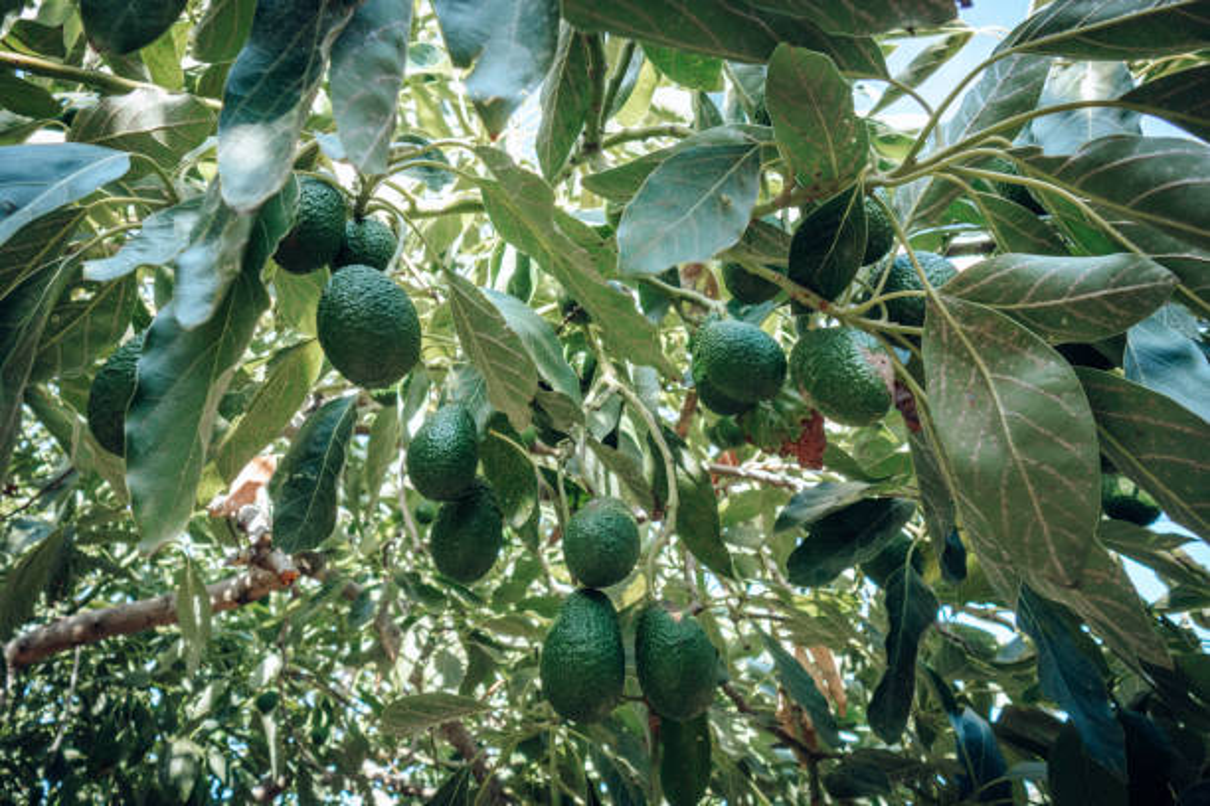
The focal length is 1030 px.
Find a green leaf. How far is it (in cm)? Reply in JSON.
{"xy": [1013, 439], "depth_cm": 57.3}
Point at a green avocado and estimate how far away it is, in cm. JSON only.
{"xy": [584, 658], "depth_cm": 75.5}
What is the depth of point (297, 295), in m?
0.865
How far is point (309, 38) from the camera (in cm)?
54.5
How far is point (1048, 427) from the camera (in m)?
0.567
